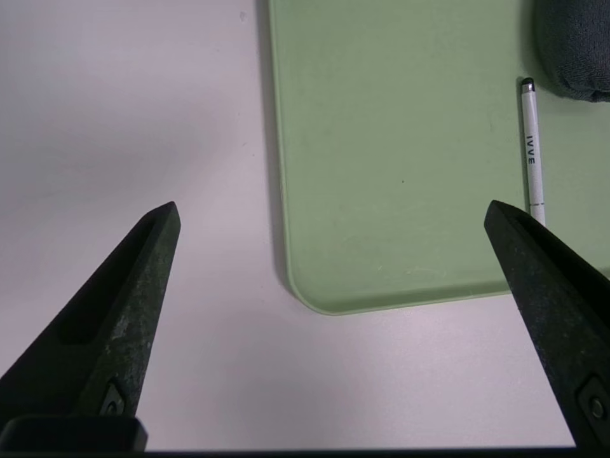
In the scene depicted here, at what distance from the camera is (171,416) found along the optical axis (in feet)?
0.906

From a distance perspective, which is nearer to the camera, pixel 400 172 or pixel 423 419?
pixel 400 172

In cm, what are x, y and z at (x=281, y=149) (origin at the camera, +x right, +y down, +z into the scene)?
(-1.6, -5.3, 27.3)

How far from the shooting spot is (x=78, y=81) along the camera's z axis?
0.814ft

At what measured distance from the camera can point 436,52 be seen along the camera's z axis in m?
0.290

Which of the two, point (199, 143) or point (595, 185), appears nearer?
point (199, 143)

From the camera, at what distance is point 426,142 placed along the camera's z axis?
11.55 inches

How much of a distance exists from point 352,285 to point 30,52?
25.3cm

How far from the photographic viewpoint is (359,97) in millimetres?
282

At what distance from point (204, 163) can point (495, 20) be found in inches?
9.14

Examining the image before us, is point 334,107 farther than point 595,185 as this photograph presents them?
No

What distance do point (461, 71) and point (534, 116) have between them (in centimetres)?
6.3

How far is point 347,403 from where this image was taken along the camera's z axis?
30.0 centimetres

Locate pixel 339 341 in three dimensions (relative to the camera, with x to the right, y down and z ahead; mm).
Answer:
(25, 80, 295)

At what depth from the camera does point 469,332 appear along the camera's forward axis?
31.5 centimetres

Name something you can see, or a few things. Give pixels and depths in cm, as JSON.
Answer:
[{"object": "rolled grey cloth", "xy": [589, 47], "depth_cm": 26.7}, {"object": "green tray", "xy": [402, 159], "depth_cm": 29.1}]

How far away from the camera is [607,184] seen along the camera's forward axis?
1.062 feet

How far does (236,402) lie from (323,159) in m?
0.178
